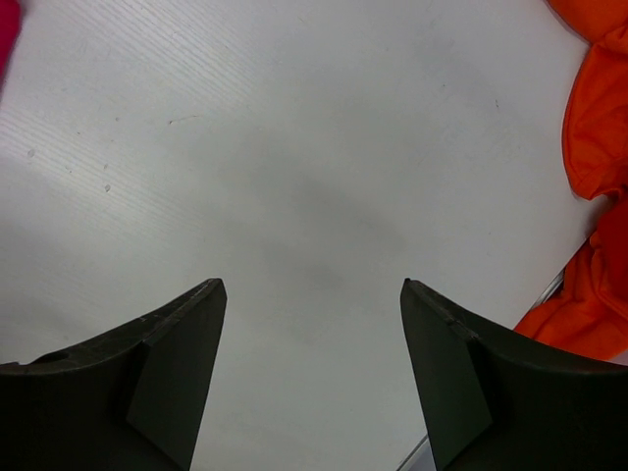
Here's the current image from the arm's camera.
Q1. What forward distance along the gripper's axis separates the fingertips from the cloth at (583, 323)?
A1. approximately 104mm

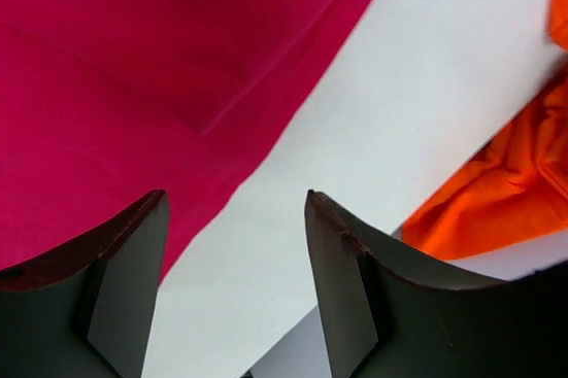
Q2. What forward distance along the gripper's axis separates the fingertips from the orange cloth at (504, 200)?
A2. approximately 103mm

